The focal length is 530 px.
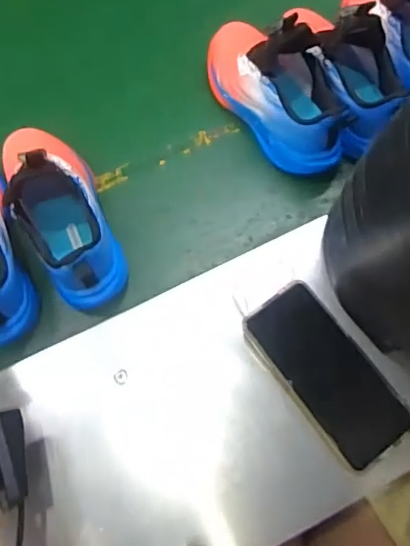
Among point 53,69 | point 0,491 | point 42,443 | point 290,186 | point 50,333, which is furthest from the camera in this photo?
point 53,69

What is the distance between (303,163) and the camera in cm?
58.8

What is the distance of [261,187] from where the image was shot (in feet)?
2.097

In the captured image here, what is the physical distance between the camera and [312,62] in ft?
1.887

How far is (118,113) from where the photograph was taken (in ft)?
3.456

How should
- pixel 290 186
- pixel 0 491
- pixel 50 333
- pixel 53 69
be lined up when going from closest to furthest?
1. pixel 0 491
2. pixel 50 333
3. pixel 290 186
4. pixel 53 69

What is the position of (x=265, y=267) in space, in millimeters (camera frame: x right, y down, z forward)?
(61, -8, 547)

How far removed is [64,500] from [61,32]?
2.723 ft

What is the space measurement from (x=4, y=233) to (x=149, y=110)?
0.627 m

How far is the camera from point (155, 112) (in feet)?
3.511

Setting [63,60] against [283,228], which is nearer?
[283,228]

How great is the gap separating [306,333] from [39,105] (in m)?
0.734

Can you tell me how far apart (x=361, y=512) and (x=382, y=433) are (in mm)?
193

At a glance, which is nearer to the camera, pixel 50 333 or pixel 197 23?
pixel 50 333

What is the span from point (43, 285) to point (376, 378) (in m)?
0.341

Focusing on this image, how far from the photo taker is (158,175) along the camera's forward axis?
0.736 metres

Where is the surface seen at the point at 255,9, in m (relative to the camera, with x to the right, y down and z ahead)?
(0.100, -0.521, 0.984)

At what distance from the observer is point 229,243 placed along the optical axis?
58.8 centimetres

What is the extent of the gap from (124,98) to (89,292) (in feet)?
2.143

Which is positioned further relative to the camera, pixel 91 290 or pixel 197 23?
pixel 197 23

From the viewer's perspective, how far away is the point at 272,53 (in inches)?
21.66

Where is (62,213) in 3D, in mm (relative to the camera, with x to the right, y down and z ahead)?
(-155, -66, 562)

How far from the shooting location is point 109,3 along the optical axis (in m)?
0.971
